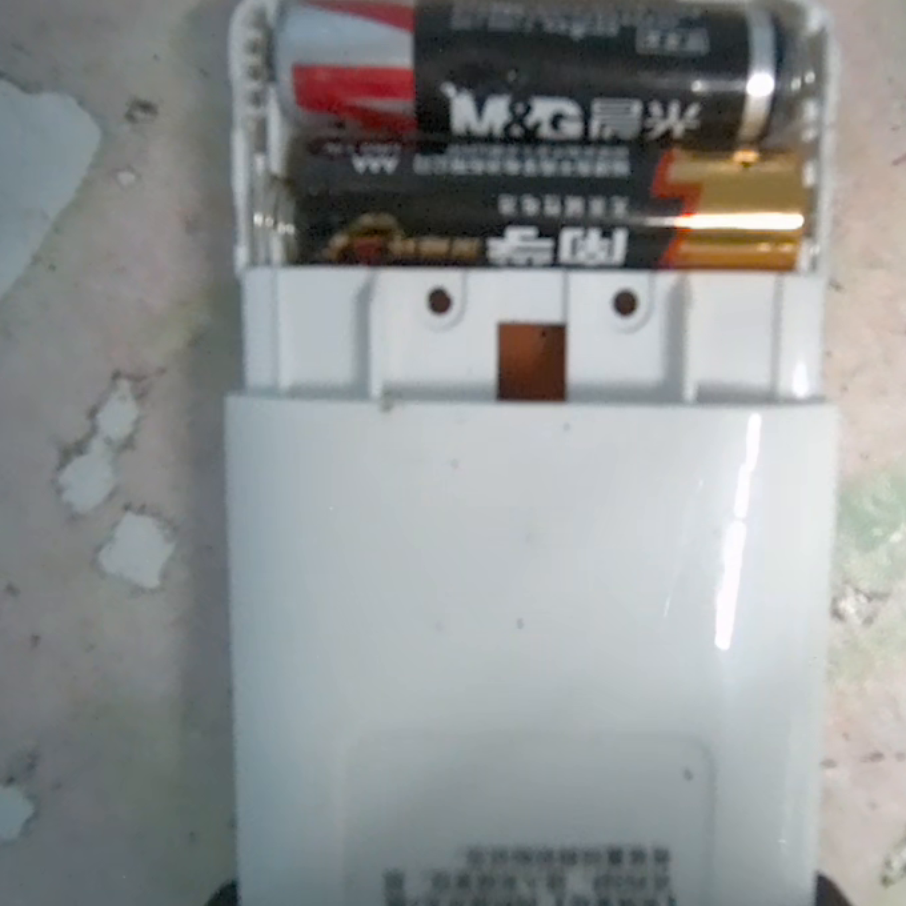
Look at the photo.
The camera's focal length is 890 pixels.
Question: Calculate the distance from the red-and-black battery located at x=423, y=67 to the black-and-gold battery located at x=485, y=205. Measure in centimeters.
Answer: 1.3

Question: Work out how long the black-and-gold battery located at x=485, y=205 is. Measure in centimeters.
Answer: 5.1

